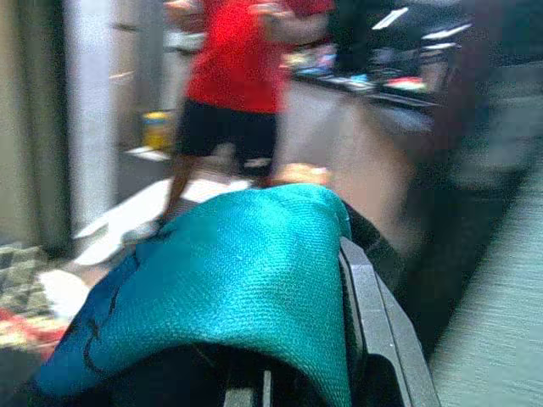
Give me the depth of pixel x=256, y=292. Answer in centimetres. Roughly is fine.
It's roughly 6 centimetres from the lens.
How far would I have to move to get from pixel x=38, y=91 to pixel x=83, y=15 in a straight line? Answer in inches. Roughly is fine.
Around 10 inches, point to point.
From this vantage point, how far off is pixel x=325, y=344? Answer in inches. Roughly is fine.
That's 3 inches.
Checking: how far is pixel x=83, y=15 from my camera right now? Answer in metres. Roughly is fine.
Its depth is about 1.00 metres.
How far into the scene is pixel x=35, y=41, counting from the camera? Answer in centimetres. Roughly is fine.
93 centimetres, roughly.
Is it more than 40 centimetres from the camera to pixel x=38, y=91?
Yes.
